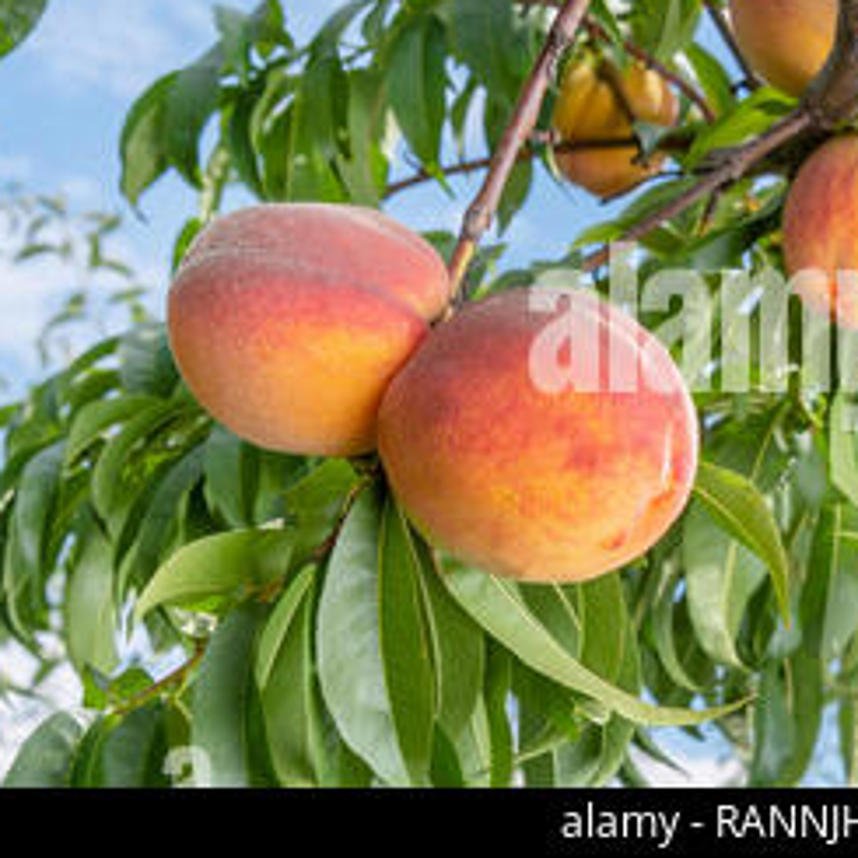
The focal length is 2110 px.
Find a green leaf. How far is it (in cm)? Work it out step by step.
Position in the image: (551, 653)
Opposite edges: (450, 583), (698, 723)
Size in pixels = sqrt((698 - 450)**2 + (723 - 583)**2) = 285 px
Actual size ~ 6.8 cm
Depth = focal length * actual size / size in pixels = 2110 * 6.8 / 285 = 50.3 cm
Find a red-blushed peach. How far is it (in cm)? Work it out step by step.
Position in the image: (541, 436)
Opposite edges: (379, 414), (698, 457)
Size in pixels = sqrt((698 - 379)**2 + (457 - 414)**2) = 322 px
Actual size ~ 7.3 cm
Depth = focal length * actual size / size in pixels = 2110 * 7.3 / 322 = 47.8 cm
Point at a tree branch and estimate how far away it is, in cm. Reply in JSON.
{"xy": [530, 106], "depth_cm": 52.2}
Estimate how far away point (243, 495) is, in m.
0.661
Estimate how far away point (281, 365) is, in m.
0.497
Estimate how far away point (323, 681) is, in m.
0.491
